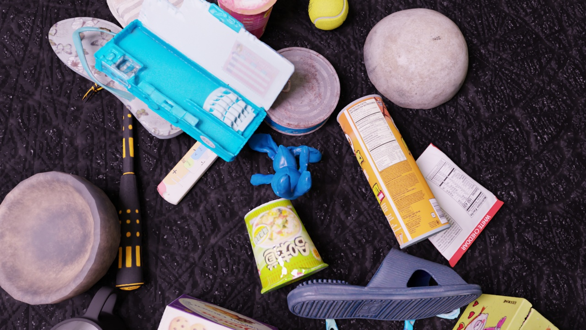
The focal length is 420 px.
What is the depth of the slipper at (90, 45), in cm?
60.9
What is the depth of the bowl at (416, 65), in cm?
67.9
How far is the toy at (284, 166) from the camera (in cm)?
59.0
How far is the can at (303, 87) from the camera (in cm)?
65.5
